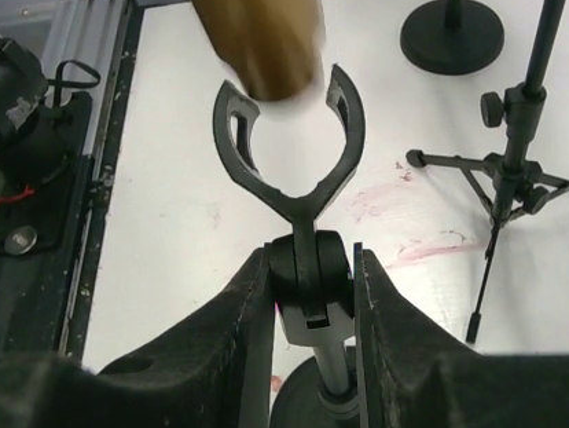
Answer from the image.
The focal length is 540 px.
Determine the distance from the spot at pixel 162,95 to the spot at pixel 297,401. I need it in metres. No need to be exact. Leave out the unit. 0.37
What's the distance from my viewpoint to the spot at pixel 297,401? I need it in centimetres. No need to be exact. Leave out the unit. 39
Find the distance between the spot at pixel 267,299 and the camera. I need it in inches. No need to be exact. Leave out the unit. 5
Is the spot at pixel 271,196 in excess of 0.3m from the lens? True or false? false
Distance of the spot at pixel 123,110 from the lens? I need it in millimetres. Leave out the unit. 606
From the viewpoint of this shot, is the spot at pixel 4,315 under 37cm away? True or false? false
